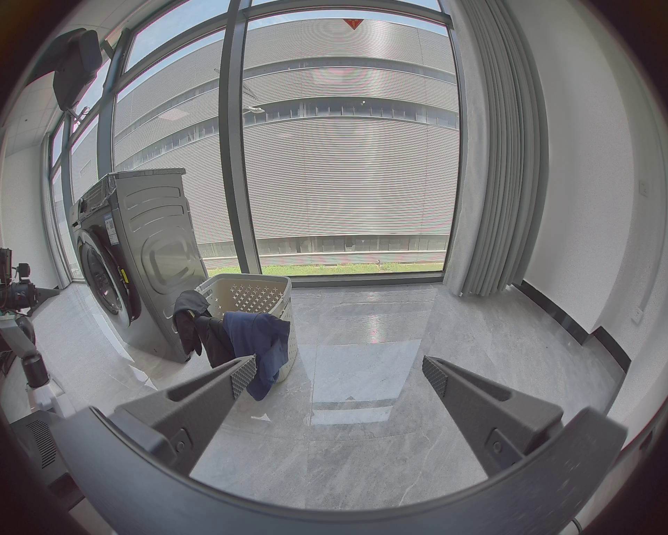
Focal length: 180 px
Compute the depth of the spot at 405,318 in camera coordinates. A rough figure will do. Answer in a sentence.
The z-distance from the camera to the spot at 405,318 is 95 centimeters.
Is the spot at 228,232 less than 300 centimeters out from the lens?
Yes.
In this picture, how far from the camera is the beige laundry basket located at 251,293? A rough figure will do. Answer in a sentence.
The beige laundry basket located at 251,293 has a depth from the camera of 73 centimeters.
